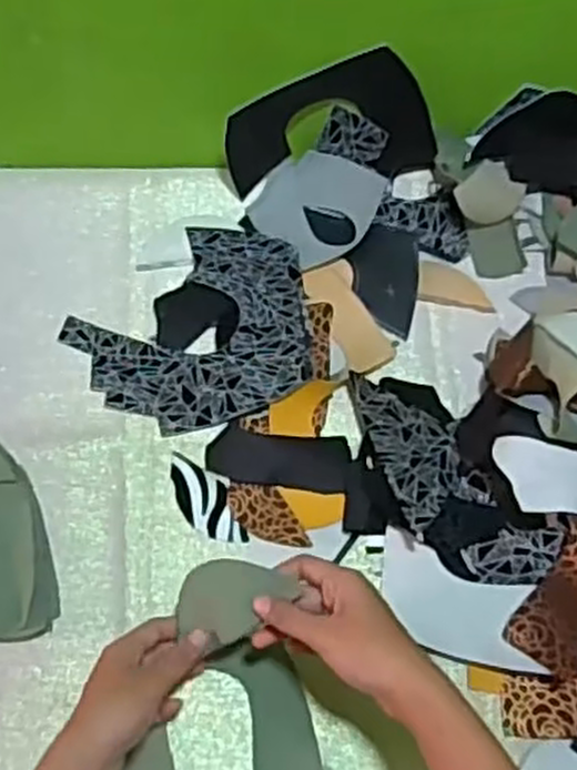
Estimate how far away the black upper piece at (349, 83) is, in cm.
75.4
